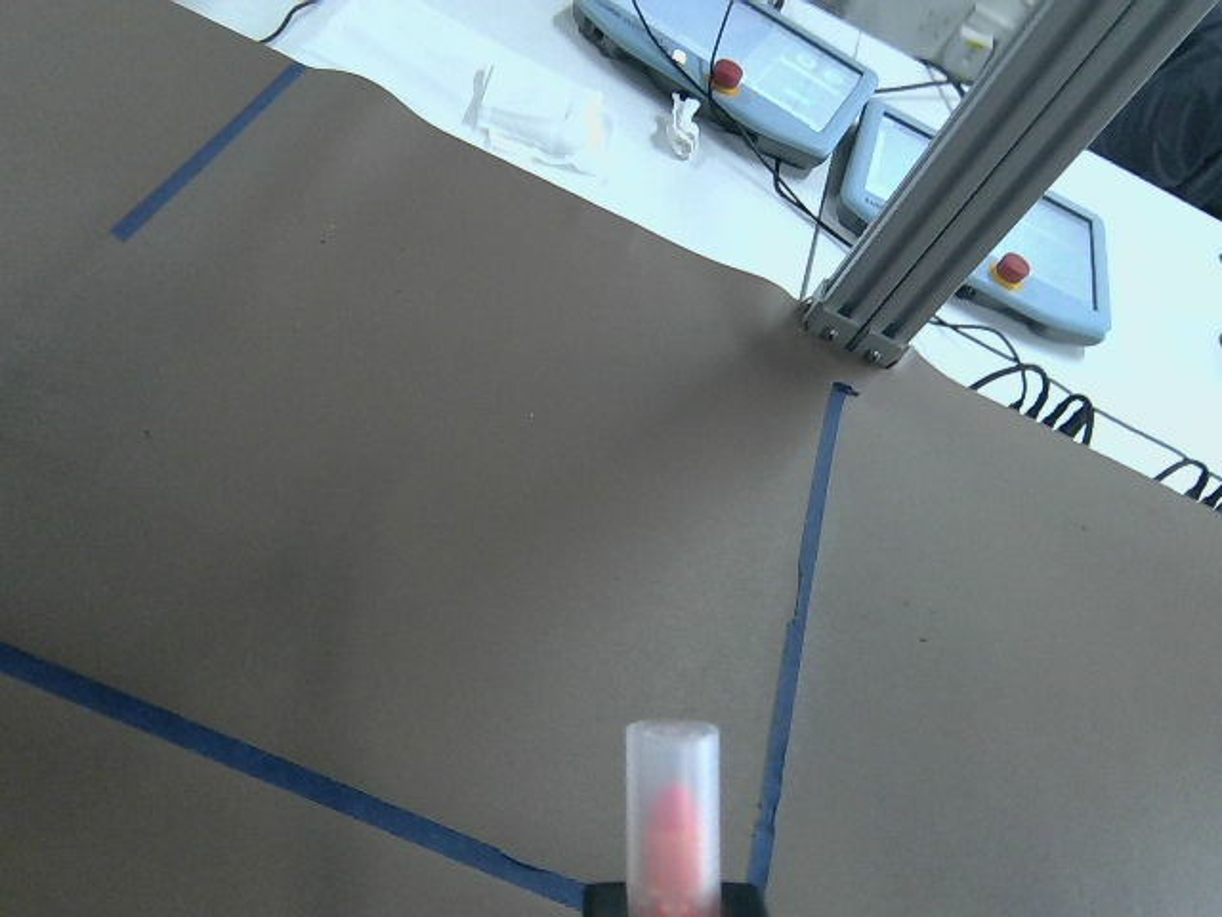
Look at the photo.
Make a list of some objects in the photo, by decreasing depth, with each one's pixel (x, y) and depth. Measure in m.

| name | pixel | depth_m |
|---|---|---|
| small white plastic object | [682, 132] | 0.829 |
| aluminum profile post | [1075, 63] | 0.425 |
| small white plastic object | [673, 767] | 0.147 |

